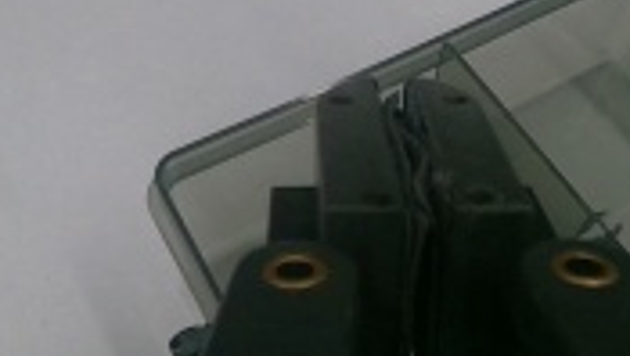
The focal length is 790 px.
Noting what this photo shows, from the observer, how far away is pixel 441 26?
0.21 m

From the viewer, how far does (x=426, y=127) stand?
94 mm

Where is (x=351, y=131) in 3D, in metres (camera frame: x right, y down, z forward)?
(0.004, -0.006, 0.094)

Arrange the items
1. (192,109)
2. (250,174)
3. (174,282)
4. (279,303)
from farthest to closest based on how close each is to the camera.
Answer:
(192,109)
(174,282)
(250,174)
(279,303)

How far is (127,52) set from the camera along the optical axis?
208 mm

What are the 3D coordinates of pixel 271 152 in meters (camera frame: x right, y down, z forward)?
(-0.008, -0.005, 0.150)

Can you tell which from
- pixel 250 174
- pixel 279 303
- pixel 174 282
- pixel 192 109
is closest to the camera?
pixel 279 303

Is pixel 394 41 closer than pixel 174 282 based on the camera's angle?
No

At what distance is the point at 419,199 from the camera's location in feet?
0.28

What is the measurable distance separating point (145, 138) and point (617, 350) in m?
0.15

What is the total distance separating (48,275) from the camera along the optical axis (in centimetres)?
17.6

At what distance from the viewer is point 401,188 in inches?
3.32

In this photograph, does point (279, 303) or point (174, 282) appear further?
point (174, 282)

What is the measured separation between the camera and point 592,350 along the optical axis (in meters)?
0.06

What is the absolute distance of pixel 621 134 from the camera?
196 millimetres

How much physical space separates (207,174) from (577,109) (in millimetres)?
104

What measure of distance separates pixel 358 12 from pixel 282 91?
0.04 metres

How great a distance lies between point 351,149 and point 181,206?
0.203 feet

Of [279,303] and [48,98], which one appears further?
[48,98]

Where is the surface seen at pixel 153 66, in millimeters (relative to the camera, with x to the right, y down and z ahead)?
(-43, -30, 205)

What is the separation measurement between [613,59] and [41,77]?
0.15 meters

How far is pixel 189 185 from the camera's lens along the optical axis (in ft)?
0.47

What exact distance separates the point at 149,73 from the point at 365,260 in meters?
0.14
